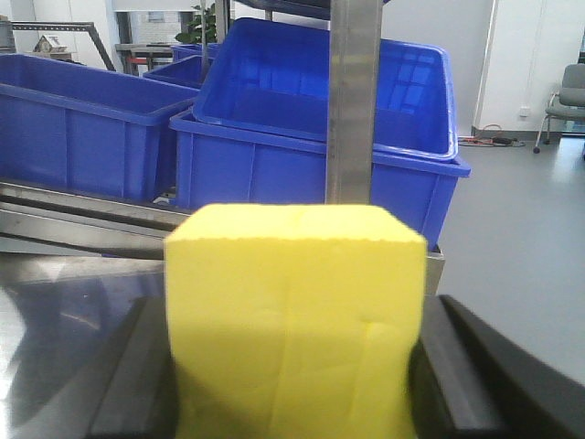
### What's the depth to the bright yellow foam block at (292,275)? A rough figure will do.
9 centimeters

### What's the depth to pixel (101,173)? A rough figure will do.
76 centimeters

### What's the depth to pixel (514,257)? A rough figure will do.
249 centimeters

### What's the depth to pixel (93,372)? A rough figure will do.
8 centimeters

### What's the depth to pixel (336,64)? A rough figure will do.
58 centimeters

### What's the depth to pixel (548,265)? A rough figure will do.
240 centimeters

